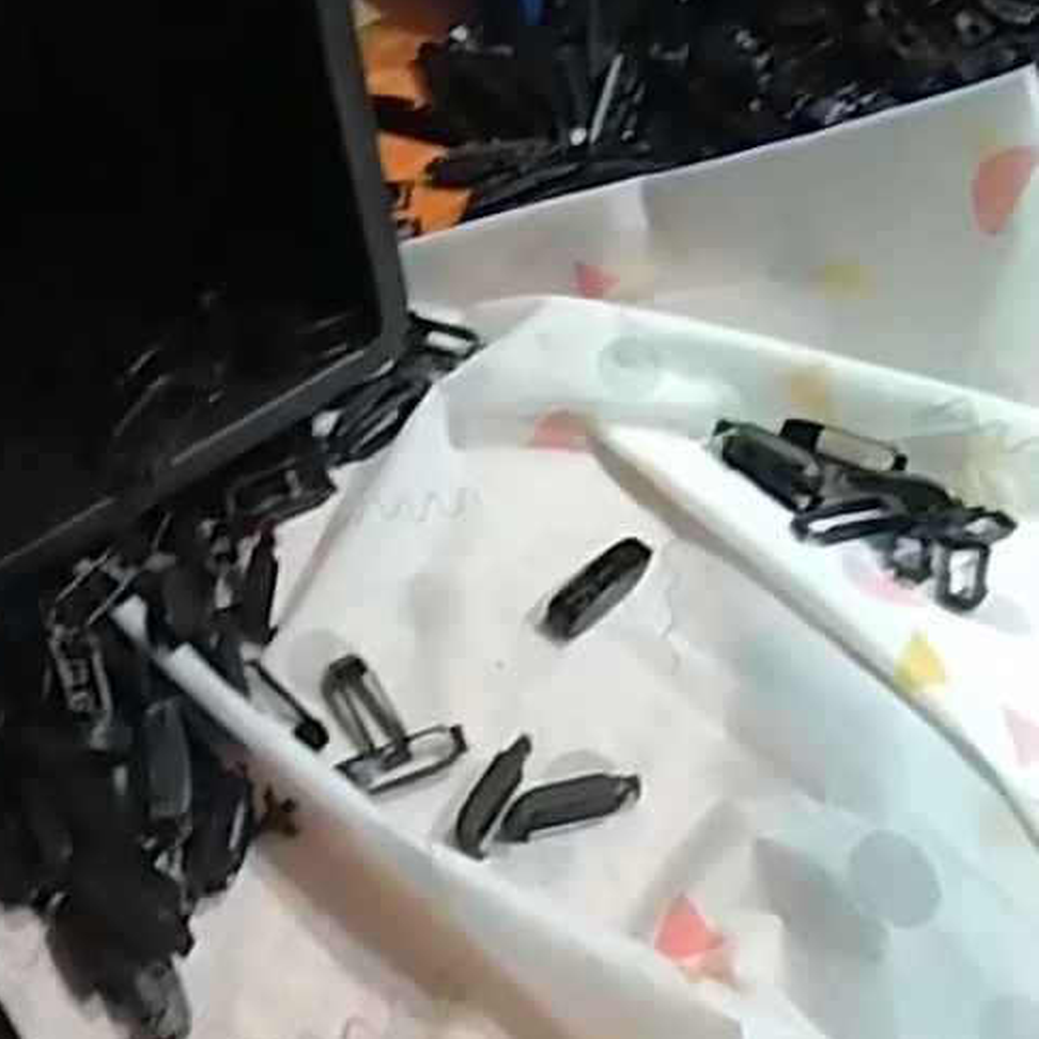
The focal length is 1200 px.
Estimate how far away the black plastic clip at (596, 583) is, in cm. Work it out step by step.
Endpoints: (546, 636), (646, 544)
Real size ≈ 6.0 cm
Apparent size = √((646 − 546)² + (636 − 544)²) = 136 px
Depth = focal length × real size / apparent size = 1200 × 6.0 / 136 = 52.9 cm
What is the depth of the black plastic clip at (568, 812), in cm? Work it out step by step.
Endpoints: (500, 823), (640, 782)
Real size ≈ 5.8 cm
Apparent size = √((640 − 500)² + (823 − 782)²) = 146 px
Depth = focal length × real size / apparent size = 1200 × 5.8 / 146 = 47.7 cm
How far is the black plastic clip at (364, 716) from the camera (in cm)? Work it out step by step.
Endpoints: (333, 661), (394, 762)
Real size ≈ 5.1 cm
Apparent size = √((394 − 333)² + (762 − 661)²) = 118 px
Depth = focal length × real size / apparent size = 1200 × 5.1 / 118 = 51.9 cm
